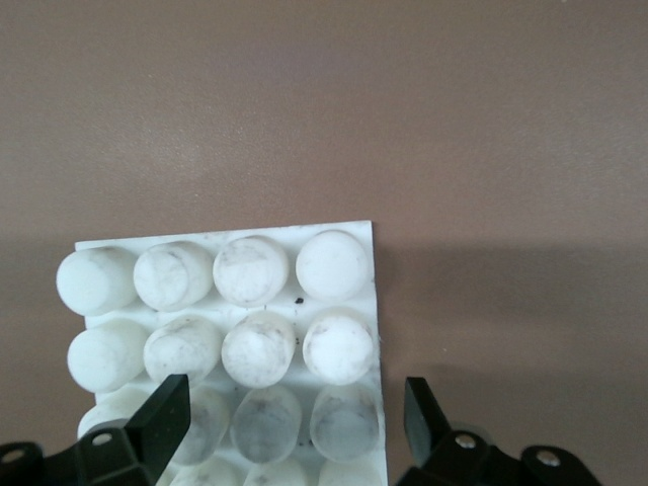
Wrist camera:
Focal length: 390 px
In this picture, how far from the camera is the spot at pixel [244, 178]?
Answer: 0.166 m
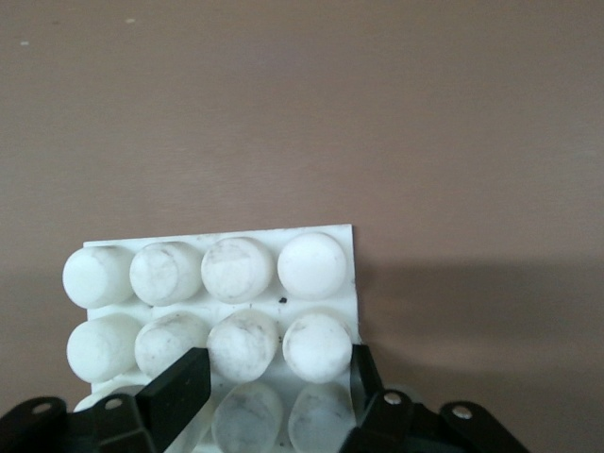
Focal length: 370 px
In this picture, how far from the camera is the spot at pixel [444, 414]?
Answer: 0.103 m
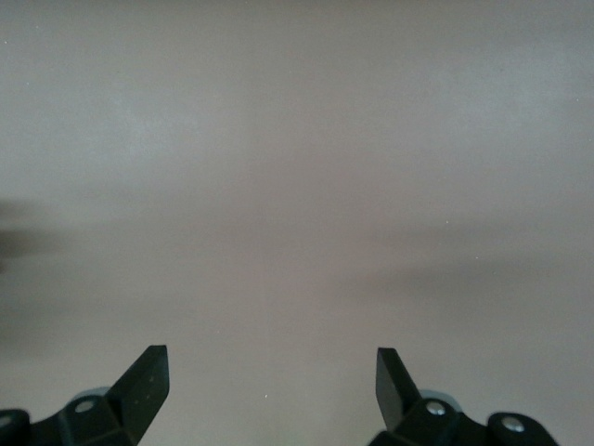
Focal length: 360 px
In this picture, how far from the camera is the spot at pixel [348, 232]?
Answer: 0.570 m
